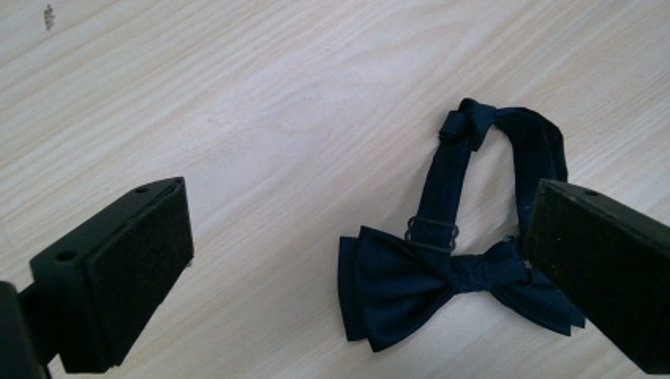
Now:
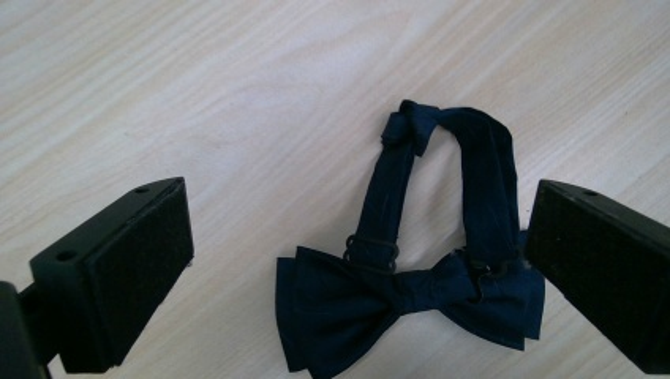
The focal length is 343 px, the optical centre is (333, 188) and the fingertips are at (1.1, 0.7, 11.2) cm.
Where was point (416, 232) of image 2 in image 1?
[468, 221]
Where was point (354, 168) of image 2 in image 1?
[413, 159]
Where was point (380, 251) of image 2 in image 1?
[440, 231]
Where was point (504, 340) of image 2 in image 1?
[552, 324]
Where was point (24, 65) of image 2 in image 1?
[126, 58]
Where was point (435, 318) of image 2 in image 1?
[487, 298]
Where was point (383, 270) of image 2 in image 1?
[443, 248]
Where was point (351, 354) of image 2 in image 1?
[408, 326]
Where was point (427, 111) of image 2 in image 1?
[485, 109]
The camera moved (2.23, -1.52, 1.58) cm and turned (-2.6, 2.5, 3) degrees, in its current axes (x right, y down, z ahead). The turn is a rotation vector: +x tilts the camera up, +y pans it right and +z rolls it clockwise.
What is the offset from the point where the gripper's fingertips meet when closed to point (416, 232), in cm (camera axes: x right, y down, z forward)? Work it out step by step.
In image 1: (468, 221)
Lens distortion: small
With the camera's turn undone = (468, 221) rotated by (2.6, -2.5, -3) degrees = (452, 198)
Parallax in x = 452 - 416 = 36 px
Pixels from centre = 452 - 333 = 119 px
Depth = (focal length · move right - pixels from centre · move ahead) / parallax = (343 · 2.23 - 119 · 1.58) / 36 = (764.89 - 188.02) / 36 = 576.87 / 36 = 16.0 cm
Right of the camera = (x - centre x) · depth / focal length = (416 - 333) · 16.0 / 343 = 3.9 cm
Down from the camera = (y - centre y) · depth / focal length = (232 - 188) · 16.0 / 343 = 2.1 cm
From the fingertips = (right, down, depth) - fingertips = (3.9, 2.1, 16.0) - (1.1, 0.7, 11.2) = (2.8, 1.4, 4.8) cm
Between the fingers? no
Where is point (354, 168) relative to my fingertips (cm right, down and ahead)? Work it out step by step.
In image 1: (413, 159)
Lens distortion: small
With the camera's turn undone = (413, 159) rotated by (2.6, -2.5, -3) degrees = (396, 140)
Parallax in x = 396 - 354 = 42 px
Pixels from centre = 396 - 333 = 63 px
Depth = (focal length · move right - pixels from centre · move ahead) / parallax = (343 · 2.23 - 63 · 1.58) / 42 = (764.89 - 99.54) / 42 = 665.35 / 42 = 15.8 cm
Right of the camera = (x - centre x) · depth / focal length = (354 - 333) · 15.8 / 343 = 1.0 cm
Down from the camera = (y - centre y) · depth / focal length = (168 - 188) · 15.8 / 343 = -0.9 cm
From the fingertips = (right, down, depth) - fingertips = (1.0, -0.9, 15.8) - (1.1, 0.7, 11.2) = (-0.1, -1.6, 4.6) cm
Between the fingers? no
